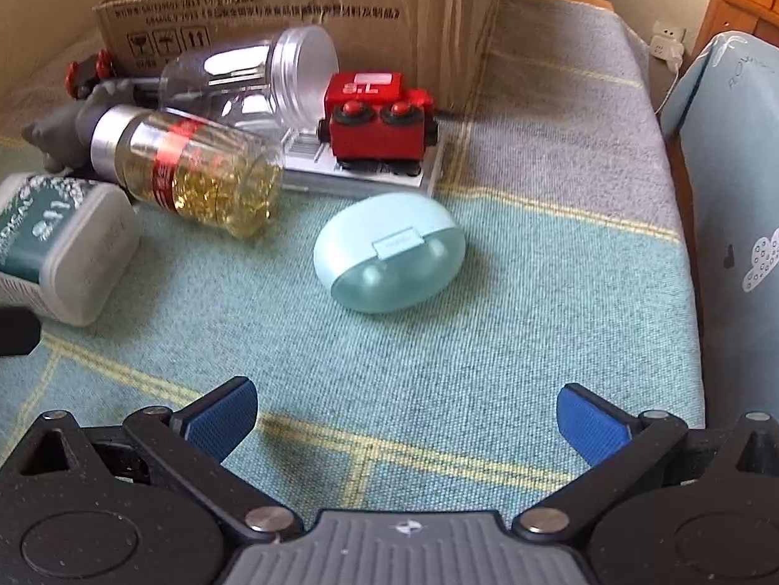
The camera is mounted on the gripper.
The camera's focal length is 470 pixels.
For a two-finger grasp, how wide is the pale blue case (millimetres)?
Answer: 55mm
what is distance between the pale blue case seen at (390, 254) and the capsule bottle seen at (199, 166)
I need it in millimetres.
Answer: 86mm
What is the distance between the camera and the capsule bottle (millimetres)?
Answer: 172mm
Camera-to-checked blanket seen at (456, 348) range (millimetres)?
Answer: 171mm
